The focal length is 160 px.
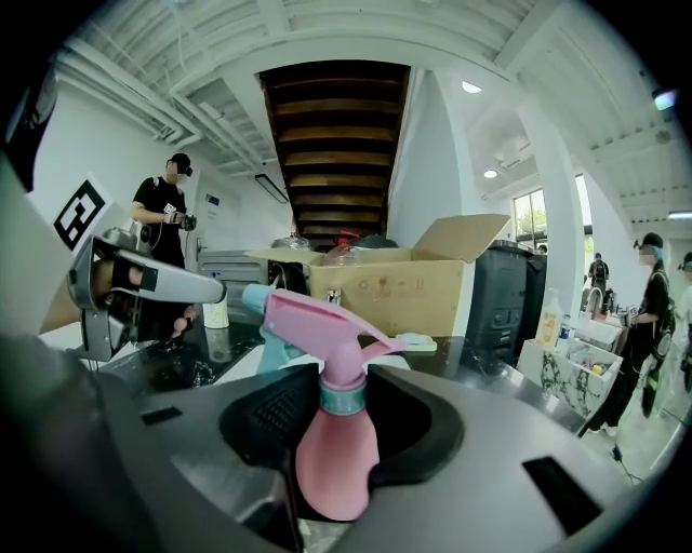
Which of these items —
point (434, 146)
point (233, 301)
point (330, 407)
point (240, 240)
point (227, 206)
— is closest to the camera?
point (330, 407)

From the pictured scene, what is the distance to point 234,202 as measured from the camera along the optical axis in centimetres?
228.1

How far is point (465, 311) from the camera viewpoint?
2.264 ft

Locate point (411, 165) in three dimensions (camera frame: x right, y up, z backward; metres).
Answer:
(0.609, 1.089, -1.299)

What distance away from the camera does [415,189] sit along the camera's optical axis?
1.25 metres

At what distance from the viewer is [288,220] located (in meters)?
3.21

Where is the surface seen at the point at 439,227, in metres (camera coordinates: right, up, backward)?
(0.509, 0.294, -0.805)

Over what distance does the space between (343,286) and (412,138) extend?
1666 millimetres

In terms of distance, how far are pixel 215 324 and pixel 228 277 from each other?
1.166ft

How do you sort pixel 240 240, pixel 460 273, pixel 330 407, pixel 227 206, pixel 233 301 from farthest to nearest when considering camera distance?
pixel 240 240 → pixel 227 206 → pixel 233 301 → pixel 460 273 → pixel 330 407

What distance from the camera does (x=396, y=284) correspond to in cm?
49.4

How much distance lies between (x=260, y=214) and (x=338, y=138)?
219.7cm

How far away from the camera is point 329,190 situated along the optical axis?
183.8 cm

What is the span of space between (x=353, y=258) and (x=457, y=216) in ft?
1.88

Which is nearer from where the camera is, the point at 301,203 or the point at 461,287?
the point at 461,287

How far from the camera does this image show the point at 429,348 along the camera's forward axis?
43.3 cm

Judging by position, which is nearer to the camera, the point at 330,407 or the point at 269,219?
the point at 330,407

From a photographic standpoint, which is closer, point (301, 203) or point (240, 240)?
point (301, 203)

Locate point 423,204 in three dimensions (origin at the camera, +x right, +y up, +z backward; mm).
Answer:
(586, 586, -1122)

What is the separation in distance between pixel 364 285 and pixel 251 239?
2996mm

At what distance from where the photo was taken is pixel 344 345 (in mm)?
89

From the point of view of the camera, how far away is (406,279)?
0.49 m

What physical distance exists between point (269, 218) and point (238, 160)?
1.30 meters
